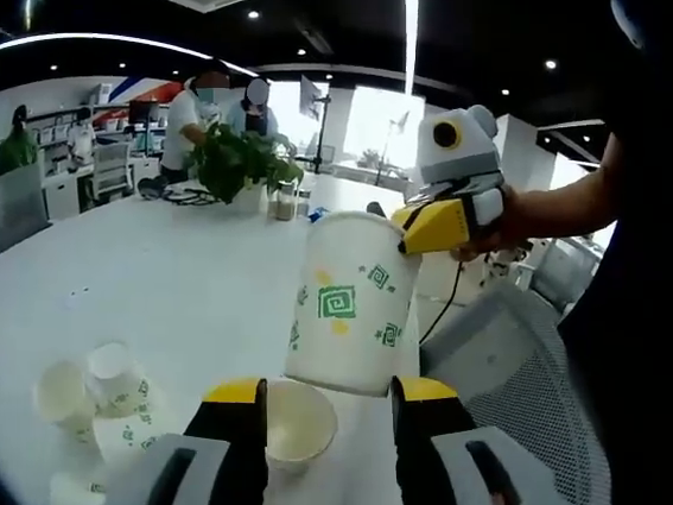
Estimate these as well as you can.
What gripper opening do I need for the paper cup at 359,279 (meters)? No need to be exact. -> I'd estimate 0.06 meters.
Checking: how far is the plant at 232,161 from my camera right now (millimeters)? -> Approximately 638 millimeters.
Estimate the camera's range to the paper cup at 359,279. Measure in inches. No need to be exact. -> 5 inches, roughly.
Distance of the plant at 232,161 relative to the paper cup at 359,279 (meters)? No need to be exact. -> Somewhere around 0.66 meters.
